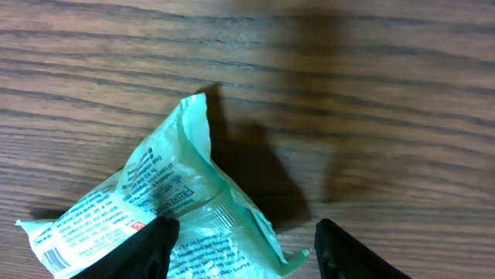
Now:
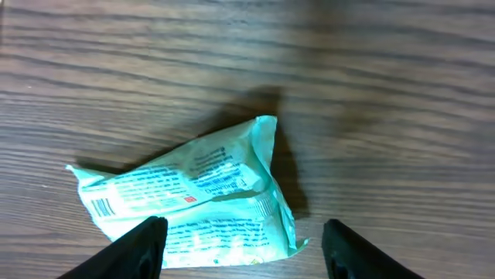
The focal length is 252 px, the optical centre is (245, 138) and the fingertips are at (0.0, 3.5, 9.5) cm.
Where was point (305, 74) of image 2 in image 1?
[292, 103]
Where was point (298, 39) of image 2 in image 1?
[284, 62]
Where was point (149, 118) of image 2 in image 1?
[110, 152]
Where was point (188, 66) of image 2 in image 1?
[154, 92]
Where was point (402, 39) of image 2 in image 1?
[407, 62]
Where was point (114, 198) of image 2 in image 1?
[61, 244]
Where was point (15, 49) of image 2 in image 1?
out of view
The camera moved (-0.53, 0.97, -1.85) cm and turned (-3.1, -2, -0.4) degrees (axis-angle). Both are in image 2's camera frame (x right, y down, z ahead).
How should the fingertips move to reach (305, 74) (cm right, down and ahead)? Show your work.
Match in image 1: (292, 103)
Lens distortion: small
Corrected for the turn = (292, 103) rotated by (3.1, 2, 0.4) degrees = (302, 89)
Shift in y = 89 - 74 = 15 px
Pixels from centre = 89 - 138 = -49 px
Depth = (focal length · move down - pixels from centre · move ahead) / shift = (252 · 0.97 - (-49) · (-1.85)) / 15 = (244.44 - 90.65) / 15 = 153.79 / 15 = 10.3 cm
Right of the camera = (x - centre x) · depth / focal length = (305 - 245) · 10.3 / 252 = 2.5 cm
Down from the camera = (y - centre y) · depth / focal length = (74 - 138) · 10.3 / 252 = -2.6 cm
Offset = (right, down, depth) - fingertips = (2.5, -2.6, 10.3) - (0.0, 3.5, 9.5) = (2.5, -6.1, 0.8) cm
Between the fingers? no
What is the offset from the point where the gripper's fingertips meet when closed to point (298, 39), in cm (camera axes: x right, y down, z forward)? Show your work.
Match in image 1: (284, 62)
Lens distortion: small
Corrected for the turn = (284, 62) rotated by (3.1, 2, 0.4) degrees = (294, 47)
Shift in y = 47 - 39 = 8 px, too small to triangulate
Depth by eye ≈ 9.9 cm
Right of the camera = (x - centre x) · depth / focal length = (298 - 245) · 9.9 / 252 = 2.1 cm
Down from the camera = (y - centre y) · depth / focal length = (39 - 138) · 9.9 / 252 = -3.9 cm
Offset = (right, down, depth) - fingertips = (2.1, -3.9, 9.9) - (0.0, 3.5, 9.5) = (2.1, -7.4, 0.4) cm
Between the fingers? no
